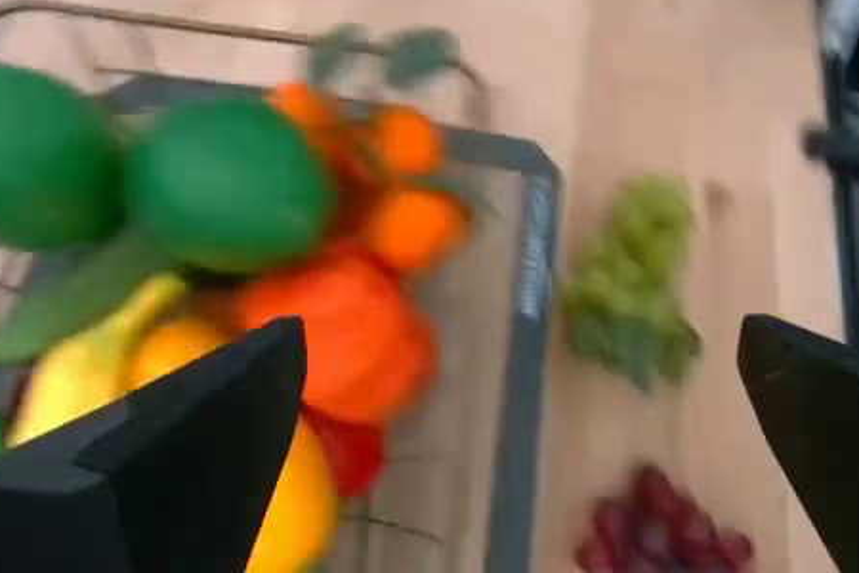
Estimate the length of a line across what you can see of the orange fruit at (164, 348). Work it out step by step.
Actual size ≈ 3.4 cm
Edge pixels: (126, 369), (210, 324)
Size in the image = √((210 − 126)² + (369 − 324)²) = 95 px
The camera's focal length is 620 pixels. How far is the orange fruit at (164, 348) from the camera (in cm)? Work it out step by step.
Distance from the camera = focal length × actual size / size in the image = 620 × 3.4 / 95 = 22.2 cm
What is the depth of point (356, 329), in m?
0.222
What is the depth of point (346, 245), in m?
0.235
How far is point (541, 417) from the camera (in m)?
0.346
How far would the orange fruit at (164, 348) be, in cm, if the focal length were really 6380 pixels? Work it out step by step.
Distance from the camera = focal length × actual size / size in the image = 6380 × 3.4 / 95 = 228.3 cm
